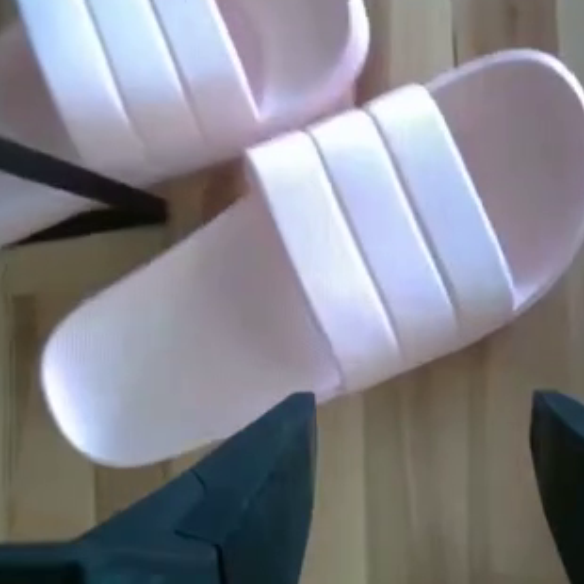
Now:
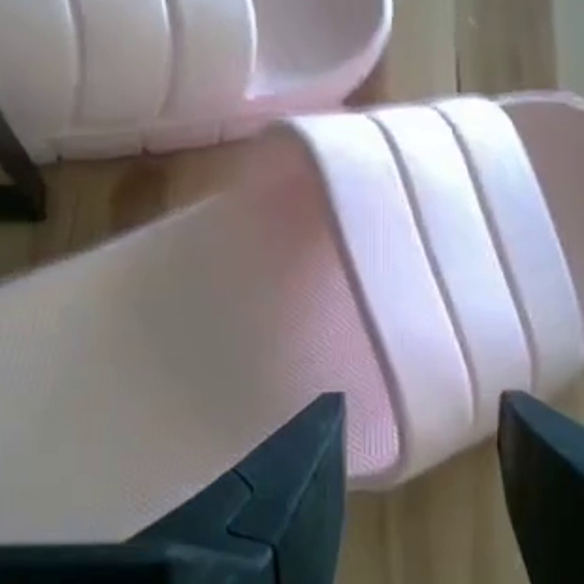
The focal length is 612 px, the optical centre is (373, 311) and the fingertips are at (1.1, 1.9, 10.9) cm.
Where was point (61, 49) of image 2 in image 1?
[127, 134]
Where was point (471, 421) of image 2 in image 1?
[399, 353]
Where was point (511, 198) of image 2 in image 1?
[431, 173]
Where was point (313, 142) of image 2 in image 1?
[259, 170]
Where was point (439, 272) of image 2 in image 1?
[361, 246]
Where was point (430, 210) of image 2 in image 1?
[351, 196]
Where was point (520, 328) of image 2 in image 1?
[438, 280]
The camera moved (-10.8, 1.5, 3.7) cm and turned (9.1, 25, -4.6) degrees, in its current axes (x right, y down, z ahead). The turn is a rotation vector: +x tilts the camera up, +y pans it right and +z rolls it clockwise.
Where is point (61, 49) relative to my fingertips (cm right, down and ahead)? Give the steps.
In image 1: (127, 134)
Lens distortion: small
Corrected for the turn = (127, 134) rotated by (-9.1, -25, 4.6) degrees = (-239, 158)
Parallax in x = -239 - 61 = -300 px
Pixels from centre = -239 - 373 = -612 px
Depth = (focal length × move right - pixels from centre × move ahead) / parallax = (612 × (-10.8) - (-612) × 3.7) / (-300) = (-6609.6 - (-2264.4)) / (-300) = -4345.2 / (-300) = 14.5 cm
Right of the camera = (x - centre x) × depth / focal length = (61 - 373) × 14.5 / 612 = -7.4 cm
Down from the camera = (y - centre y) × depth / focal length = (49 - 311) × 14.5 / 612 = -6.2 cm
From the fingertips = (right, down, depth) - fingertips = (-7.4, -6.2, 14.5) - (1.1, 1.9, 10.9) = (-8.5, -8.1, 3.6) cm
Is that point where the fingertips would close? no
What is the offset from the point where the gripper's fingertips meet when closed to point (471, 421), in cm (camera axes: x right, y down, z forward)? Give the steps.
In image 1: (399, 353)
Lens distortion: small
Corrected for the turn = (399, 353) rotated by (-9.1, -25, 4.6) degrees = (107, 453)
Parallax in x = 107 - 471 = -364 px
Pixels from centre = 107 - 373 = -266 px
Depth = (focal length × move right - pixels from centre × move ahead) / parallax = (612 × (-10.8) - (-266) × 3.7) / (-364) = (-6609.6 - (-984.2)) / (-364) = -5625.4 / (-364) = 15.5 cm
Right of the camera = (x - centre x) × depth / focal length = (471 - 373) × 15.5 / 612 = 2.5 cm
Down from the camera = (y - centre y) × depth / focal length = (421 - 311) × 15.5 / 612 = 2.8 cm
From the fingertips = (right, down, depth) - fingertips = (2.5, 2.8, 15.5) - (1.1, 1.9, 10.9) = (1.4, 0.9, 4.6) cm
Is that point where the fingertips would close? no
